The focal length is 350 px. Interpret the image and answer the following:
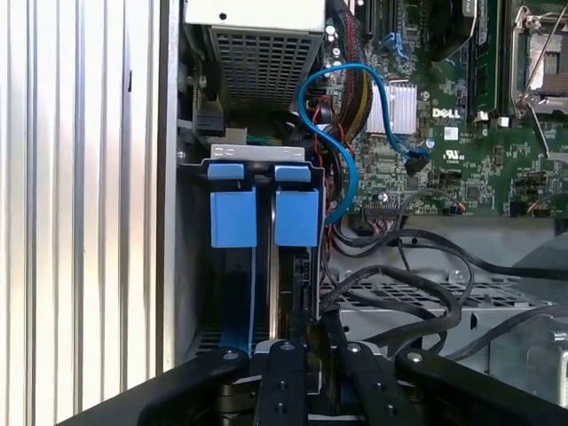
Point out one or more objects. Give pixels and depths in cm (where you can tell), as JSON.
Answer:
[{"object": "blue data cable", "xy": [350, 167]}, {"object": "disk", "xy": [295, 219], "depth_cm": 16.6}, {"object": "motherboard", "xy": [445, 134], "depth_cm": 31.3}]

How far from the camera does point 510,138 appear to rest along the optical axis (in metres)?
0.32

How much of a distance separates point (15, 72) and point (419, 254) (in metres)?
0.39

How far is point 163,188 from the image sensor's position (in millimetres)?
150

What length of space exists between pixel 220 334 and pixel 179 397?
0.16m

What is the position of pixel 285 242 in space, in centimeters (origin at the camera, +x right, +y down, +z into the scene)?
(0.1, 1.2, 16.6)

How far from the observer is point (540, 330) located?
7.59 inches

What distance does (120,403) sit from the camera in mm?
80

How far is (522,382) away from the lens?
20.6 cm

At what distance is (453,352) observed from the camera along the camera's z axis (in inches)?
9.05

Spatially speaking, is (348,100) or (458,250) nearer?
(348,100)

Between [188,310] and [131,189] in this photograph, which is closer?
[188,310]

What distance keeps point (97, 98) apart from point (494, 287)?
1.245 feet

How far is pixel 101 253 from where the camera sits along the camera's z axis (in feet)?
1.01

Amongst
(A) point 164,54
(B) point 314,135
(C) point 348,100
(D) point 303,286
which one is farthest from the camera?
(C) point 348,100

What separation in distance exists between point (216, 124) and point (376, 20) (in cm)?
21.2

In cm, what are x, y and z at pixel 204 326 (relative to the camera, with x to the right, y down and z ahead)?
(-5.8, 8.0, 25.9)

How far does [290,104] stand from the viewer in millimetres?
261
